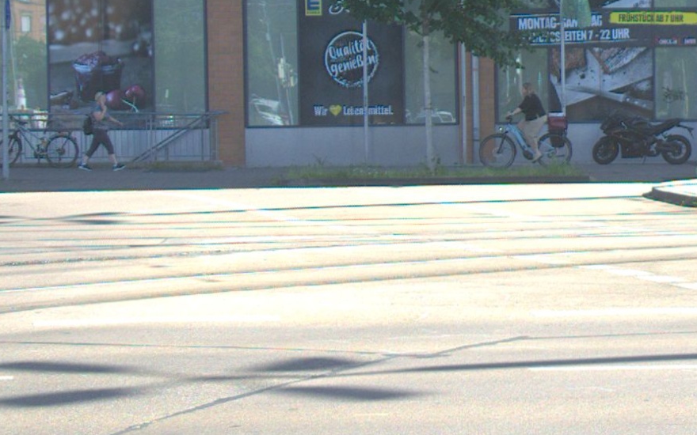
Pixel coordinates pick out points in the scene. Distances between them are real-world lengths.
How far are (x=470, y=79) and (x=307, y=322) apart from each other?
138 ft

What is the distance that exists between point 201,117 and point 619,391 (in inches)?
1811

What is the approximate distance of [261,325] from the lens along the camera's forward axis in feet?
52.3

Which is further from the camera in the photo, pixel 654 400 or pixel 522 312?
pixel 522 312

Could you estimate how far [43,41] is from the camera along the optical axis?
58547mm

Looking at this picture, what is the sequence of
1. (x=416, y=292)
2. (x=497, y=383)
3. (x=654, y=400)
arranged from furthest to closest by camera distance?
(x=416, y=292)
(x=497, y=383)
(x=654, y=400)

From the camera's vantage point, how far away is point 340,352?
47.4ft

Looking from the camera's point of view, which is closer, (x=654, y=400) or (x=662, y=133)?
(x=654, y=400)

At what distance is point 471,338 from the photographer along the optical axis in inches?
596

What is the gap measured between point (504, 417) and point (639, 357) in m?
2.70

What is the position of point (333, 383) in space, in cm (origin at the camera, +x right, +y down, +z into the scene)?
(-7, 79, 1300)

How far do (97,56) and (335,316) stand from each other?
4249cm

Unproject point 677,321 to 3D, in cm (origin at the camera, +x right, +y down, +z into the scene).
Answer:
(196, 61, 1613)

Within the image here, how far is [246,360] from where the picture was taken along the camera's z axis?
14.0 meters

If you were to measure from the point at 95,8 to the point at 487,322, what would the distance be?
1691 inches

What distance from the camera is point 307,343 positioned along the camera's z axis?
15.1m

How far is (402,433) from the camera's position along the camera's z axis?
1108 cm

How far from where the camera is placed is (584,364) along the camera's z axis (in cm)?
1377

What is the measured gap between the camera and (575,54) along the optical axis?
57.9 metres

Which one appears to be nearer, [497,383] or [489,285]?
[497,383]

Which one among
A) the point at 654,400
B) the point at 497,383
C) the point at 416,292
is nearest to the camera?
the point at 654,400

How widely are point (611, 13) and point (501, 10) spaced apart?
605 centimetres

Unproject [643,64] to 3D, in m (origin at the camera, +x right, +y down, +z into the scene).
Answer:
(6.32, -3.26, 57.85)
